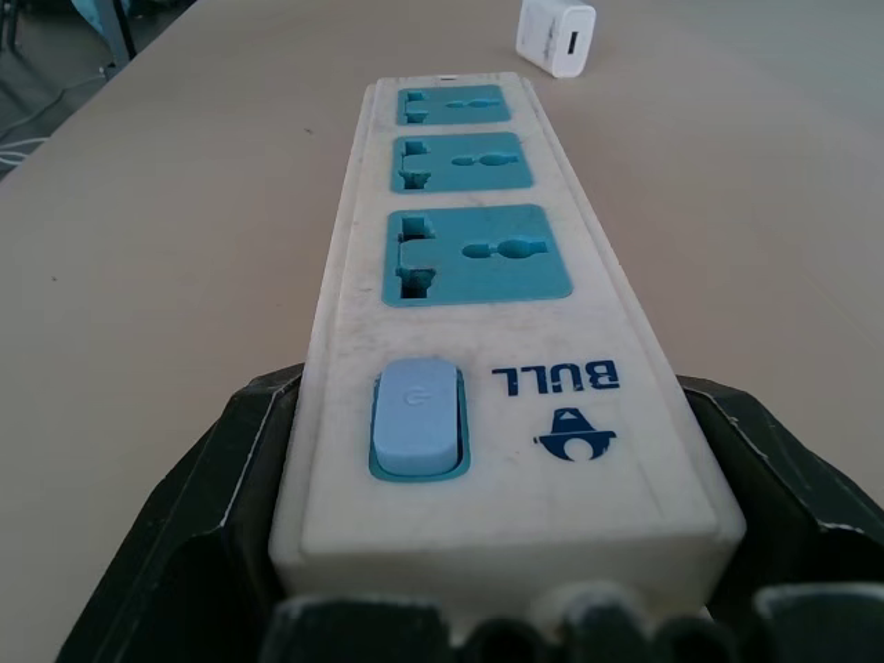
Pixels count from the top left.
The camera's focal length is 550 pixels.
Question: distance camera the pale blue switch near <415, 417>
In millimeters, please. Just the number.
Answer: 70

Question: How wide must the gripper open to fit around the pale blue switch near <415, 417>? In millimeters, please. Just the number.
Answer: 11

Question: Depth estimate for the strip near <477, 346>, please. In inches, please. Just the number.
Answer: 3.3

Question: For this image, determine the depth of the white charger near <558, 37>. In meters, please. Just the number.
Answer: 0.264

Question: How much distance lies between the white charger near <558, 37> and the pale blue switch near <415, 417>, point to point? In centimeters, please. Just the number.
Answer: 25.6

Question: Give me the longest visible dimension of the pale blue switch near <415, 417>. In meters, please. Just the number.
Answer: 0.017

